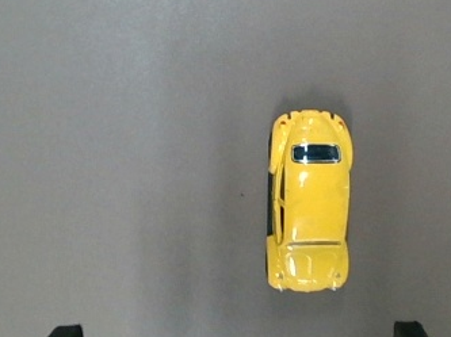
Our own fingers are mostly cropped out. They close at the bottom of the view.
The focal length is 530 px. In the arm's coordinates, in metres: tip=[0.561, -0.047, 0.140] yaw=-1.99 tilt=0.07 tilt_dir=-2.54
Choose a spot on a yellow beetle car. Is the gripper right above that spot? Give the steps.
Yellow beetle car: at (309, 140)
Going straight down, the gripper lands at: (239, 199)
Error right in the image: about 0.040 m
Error up in the image: about 0.039 m
Image right, in the arm's axes = (cos(yaw), sin(yaw)) = (cos(-1.99), sin(-1.99)) = (-0.407, -0.913)
Image up, in the arm's axes = (-sin(yaw), cos(yaw)) = (0.913, -0.407)
Move = error right * image right + error up * image up = 0.040 * (-0.407, -0.913) + 0.039 * (0.913, -0.407) = (0.019, -0.052) m
Target = tip + move = (0.561, -0.047) + (0.019, -0.052) = (0.580, -0.099) m
Length of the move = sqrt(0.019^2 + (-0.052)^2) = 0.055 m
Lined up (within 0.02 m)? 0.055 >= 0.02, so no
